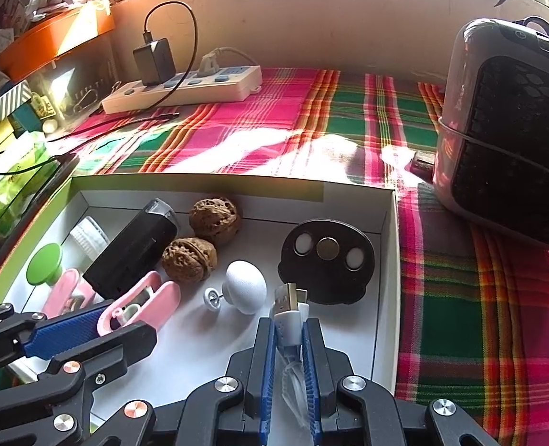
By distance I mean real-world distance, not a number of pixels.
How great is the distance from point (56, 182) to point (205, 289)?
0.805 ft

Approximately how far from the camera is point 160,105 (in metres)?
0.362

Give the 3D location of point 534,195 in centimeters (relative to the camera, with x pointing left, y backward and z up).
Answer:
(-14.6, -11.7, 2.1)

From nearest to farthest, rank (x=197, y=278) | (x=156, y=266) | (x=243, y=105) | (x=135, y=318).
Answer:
(x=135, y=318) < (x=197, y=278) < (x=156, y=266) < (x=243, y=105)

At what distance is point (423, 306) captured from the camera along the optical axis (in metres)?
0.133

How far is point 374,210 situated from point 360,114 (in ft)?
0.572

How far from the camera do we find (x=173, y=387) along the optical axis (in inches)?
4.62

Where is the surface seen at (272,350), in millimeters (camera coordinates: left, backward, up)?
(1, -95, -44)

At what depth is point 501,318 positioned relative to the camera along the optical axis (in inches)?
4.66

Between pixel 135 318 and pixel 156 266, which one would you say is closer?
pixel 135 318

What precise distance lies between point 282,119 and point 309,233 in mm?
182

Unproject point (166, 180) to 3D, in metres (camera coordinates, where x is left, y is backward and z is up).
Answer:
(0.069, -0.179, 0.028)

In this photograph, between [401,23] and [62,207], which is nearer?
[62,207]

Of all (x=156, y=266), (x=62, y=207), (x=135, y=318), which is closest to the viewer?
(x=135, y=318)

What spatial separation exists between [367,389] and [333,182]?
0.104m

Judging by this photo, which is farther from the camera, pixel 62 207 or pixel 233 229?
pixel 62 207

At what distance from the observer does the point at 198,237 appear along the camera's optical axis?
0.162m

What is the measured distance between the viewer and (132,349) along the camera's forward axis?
0.362 feet

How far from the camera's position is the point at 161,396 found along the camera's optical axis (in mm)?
114

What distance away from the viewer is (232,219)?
0.517 feet

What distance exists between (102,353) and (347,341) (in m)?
0.109

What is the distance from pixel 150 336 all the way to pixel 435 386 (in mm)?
134

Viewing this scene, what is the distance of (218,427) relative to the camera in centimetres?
6.1
